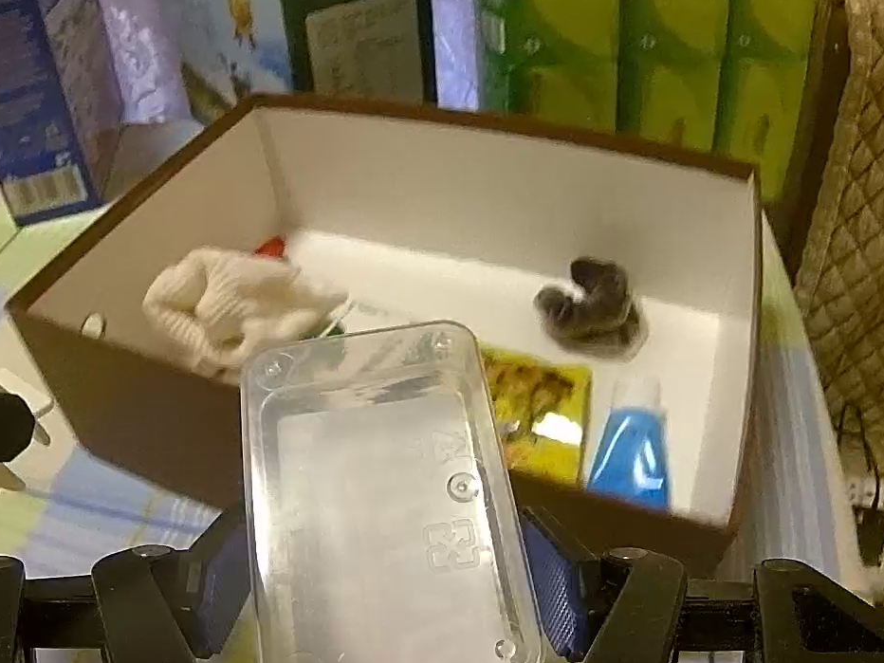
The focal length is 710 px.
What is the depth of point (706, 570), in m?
0.22
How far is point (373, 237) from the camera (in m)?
0.52
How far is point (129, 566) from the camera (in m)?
0.09
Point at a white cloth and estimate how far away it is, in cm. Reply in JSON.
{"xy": [218, 304], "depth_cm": 37.0}
